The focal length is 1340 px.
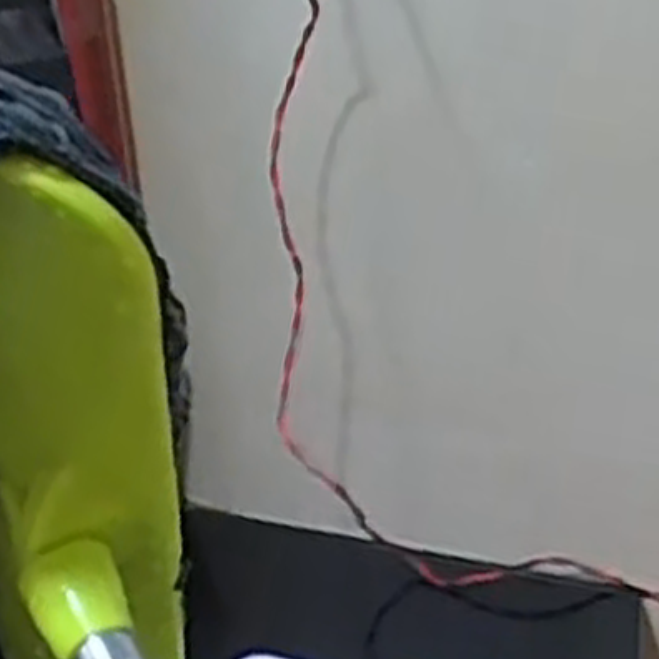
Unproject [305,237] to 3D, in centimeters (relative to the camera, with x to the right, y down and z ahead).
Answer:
(-1.9, -7.4, 106.7)

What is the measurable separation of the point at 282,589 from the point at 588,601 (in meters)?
0.30

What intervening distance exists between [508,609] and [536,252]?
31.1cm

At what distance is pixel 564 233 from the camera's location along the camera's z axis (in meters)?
1.17

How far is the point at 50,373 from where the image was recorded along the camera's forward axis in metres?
0.46

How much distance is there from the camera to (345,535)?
1.15 m

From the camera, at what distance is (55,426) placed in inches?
19.05

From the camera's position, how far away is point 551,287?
1213 mm

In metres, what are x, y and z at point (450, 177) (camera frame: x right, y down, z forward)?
(0.095, -0.120, 1.062)

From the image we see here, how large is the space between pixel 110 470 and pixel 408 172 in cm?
59.5

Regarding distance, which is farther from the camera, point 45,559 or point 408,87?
point 408,87

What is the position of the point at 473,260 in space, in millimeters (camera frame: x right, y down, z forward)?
(124, -60, 1161)

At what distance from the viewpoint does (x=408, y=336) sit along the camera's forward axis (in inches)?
46.85

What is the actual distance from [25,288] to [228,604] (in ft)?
2.81

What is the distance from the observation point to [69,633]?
495 mm

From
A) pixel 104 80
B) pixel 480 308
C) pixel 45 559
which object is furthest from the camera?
pixel 480 308

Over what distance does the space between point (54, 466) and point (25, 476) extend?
19 mm

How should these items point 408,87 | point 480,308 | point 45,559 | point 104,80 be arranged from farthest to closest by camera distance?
1. point 480,308
2. point 104,80
3. point 408,87
4. point 45,559

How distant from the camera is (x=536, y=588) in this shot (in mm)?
1046

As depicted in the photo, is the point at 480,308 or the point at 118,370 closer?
the point at 118,370

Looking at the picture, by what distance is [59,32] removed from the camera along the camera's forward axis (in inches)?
41.18

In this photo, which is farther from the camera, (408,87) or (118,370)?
(408,87)

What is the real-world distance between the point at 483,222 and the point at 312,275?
0.500 ft
